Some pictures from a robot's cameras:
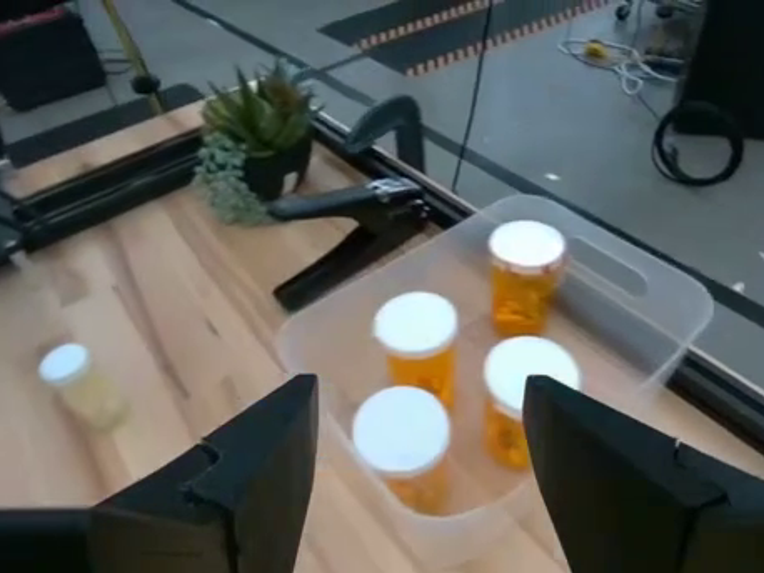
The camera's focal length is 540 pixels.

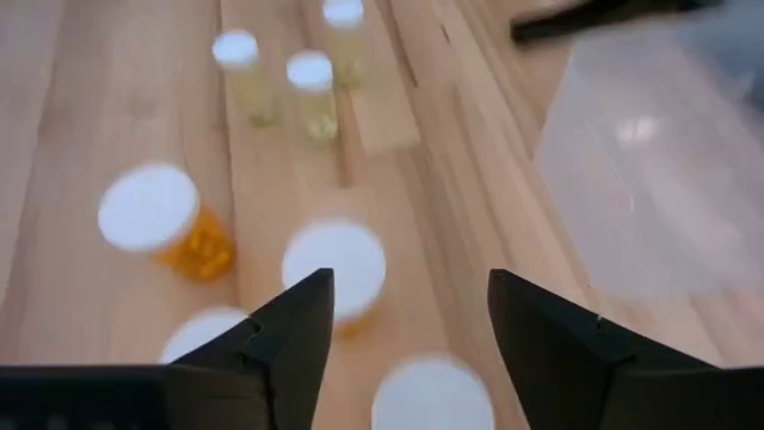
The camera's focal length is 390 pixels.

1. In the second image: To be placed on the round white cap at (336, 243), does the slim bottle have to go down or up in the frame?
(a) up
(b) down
b
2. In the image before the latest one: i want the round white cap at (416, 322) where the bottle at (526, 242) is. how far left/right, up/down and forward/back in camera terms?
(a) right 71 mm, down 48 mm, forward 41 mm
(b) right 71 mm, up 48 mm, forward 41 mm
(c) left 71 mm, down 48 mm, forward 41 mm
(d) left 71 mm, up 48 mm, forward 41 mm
b
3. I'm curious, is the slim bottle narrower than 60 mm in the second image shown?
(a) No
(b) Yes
b
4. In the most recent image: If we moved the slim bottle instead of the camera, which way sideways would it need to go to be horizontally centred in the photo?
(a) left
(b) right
b
